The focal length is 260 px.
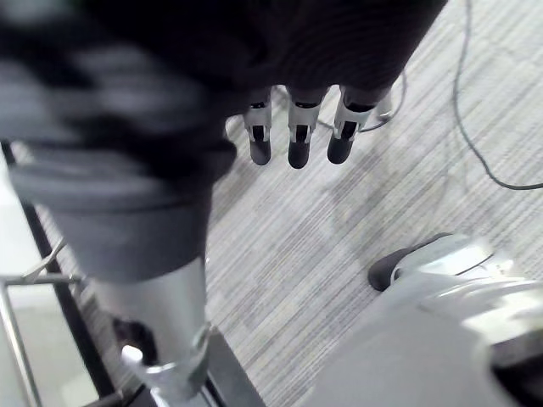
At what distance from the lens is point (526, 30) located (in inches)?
21.73

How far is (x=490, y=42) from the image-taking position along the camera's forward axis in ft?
1.876

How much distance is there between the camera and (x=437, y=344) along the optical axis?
0.141 metres

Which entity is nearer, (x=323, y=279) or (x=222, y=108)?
(x=222, y=108)

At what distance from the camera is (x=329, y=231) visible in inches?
23.84

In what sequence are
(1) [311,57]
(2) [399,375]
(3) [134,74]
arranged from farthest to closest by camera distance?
(2) [399,375], (1) [311,57], (3) [134,74]

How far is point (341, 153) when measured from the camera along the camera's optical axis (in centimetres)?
18.0

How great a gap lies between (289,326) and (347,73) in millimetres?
606

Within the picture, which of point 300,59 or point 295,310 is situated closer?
point 300,59

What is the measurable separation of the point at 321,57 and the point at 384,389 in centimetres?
16.1

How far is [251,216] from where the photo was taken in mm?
681

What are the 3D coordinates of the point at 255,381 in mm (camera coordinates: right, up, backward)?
(-21, -390, -598)

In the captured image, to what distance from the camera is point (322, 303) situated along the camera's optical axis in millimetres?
580

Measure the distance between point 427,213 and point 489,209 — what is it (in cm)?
10.8

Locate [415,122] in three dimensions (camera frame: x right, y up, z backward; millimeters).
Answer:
(343, 209, -585)

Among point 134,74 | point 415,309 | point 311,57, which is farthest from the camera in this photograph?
point 415,309

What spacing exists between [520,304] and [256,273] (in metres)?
0.542

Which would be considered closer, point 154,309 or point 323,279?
point 154,309

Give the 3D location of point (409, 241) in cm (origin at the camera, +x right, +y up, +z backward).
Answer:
(31.0, -5.9, -55.0)

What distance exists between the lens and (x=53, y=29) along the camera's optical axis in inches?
1.41

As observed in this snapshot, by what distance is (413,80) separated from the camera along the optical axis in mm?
607

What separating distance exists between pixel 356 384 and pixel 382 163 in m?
0.537

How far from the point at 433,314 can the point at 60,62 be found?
8.37 inches
